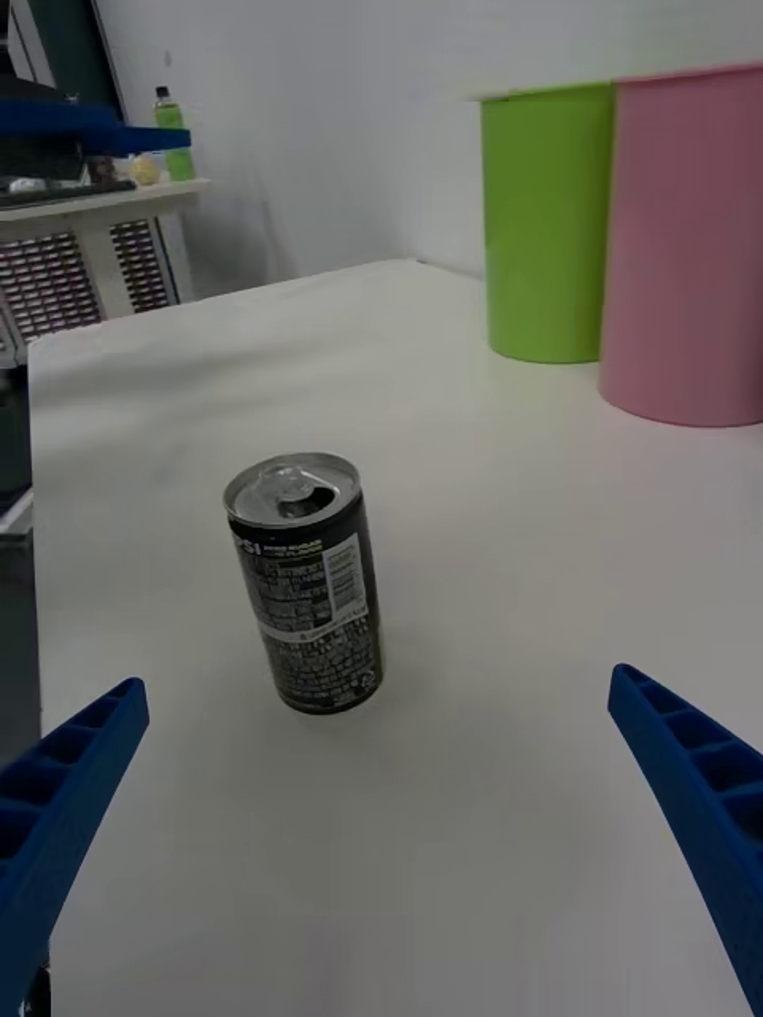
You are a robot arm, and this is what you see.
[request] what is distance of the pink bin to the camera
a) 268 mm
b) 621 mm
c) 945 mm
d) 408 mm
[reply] d
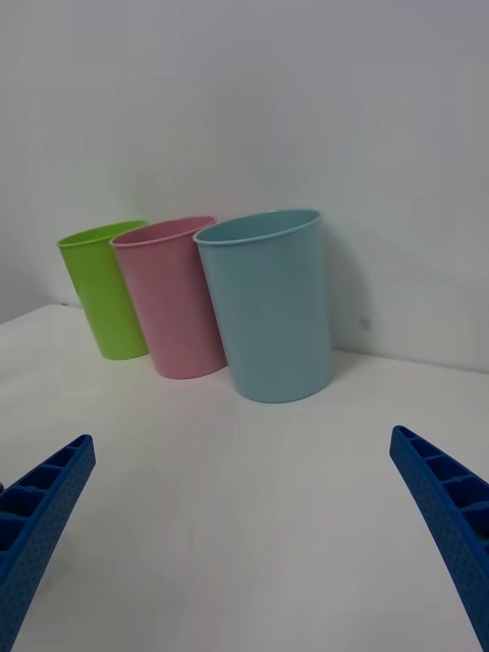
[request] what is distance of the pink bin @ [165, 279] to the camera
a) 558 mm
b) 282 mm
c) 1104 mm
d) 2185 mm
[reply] a
